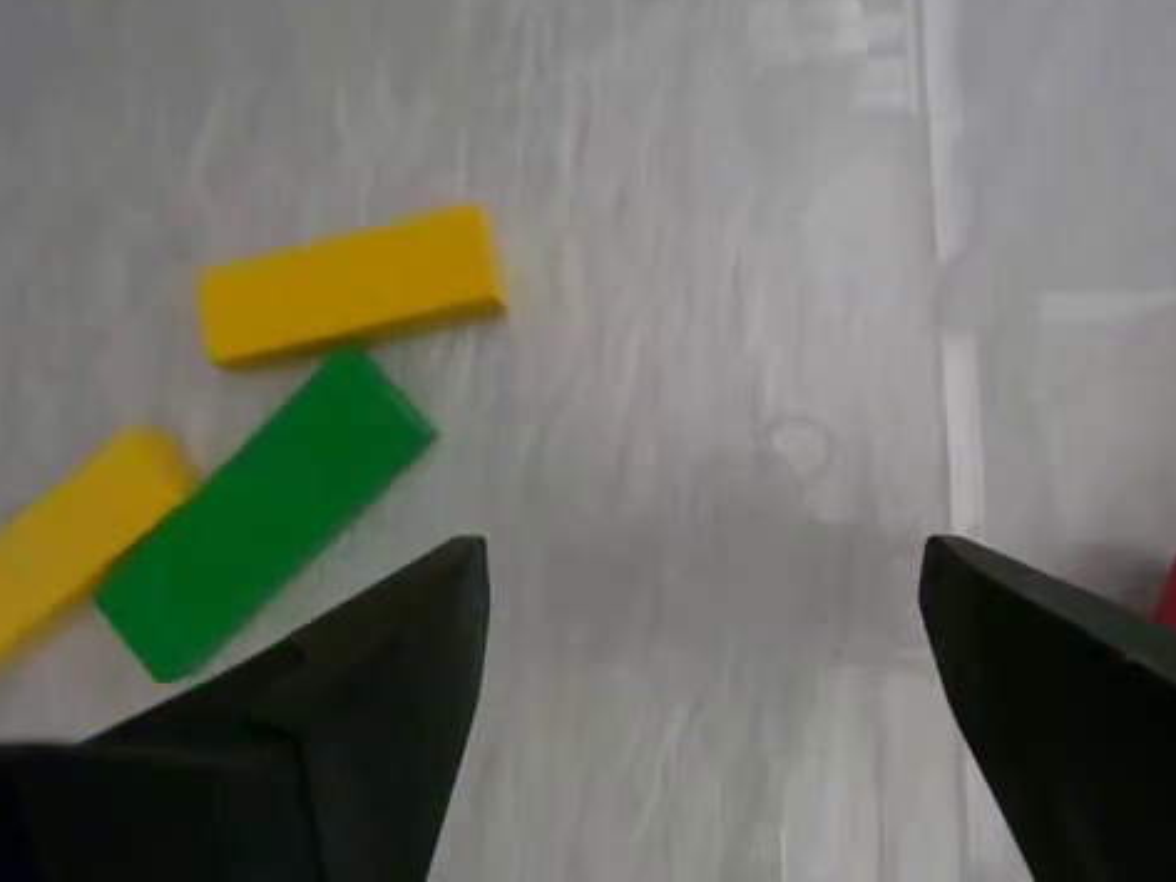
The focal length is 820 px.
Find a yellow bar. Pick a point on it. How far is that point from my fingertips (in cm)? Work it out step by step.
Where the fingertips would meet: pixel (704, 573), depth ≈ 10.9 cm
Yellow bar: pixel (36, 570), depth ≈ 20.5 cm
Ahead = object depth - fingertip depth = 20.5 - 10.9 = 9.6 cm
Right of the fingertips ≈ -16.1 cm
Down from the fingertips ≈ 1.6 cm
Distance = √(ahead² + right² + down²) = √(9.6² + (-16.1)² + 1.6²) = 18.8 cm
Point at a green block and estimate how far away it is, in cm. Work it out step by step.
Location: (344, 436)
Edge pixels: (129, 647), (395, 385)
Size in the image = √((395 - 129)² + (647 - 385)²) = 373 px
True size ≈ 9.3 cm
Distance = focal length · true size / size in the image = 820 · 9.3 / 373 = 20.4 cm
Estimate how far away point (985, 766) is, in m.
0.093
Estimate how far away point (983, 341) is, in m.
0.197
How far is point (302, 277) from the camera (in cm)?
20.3
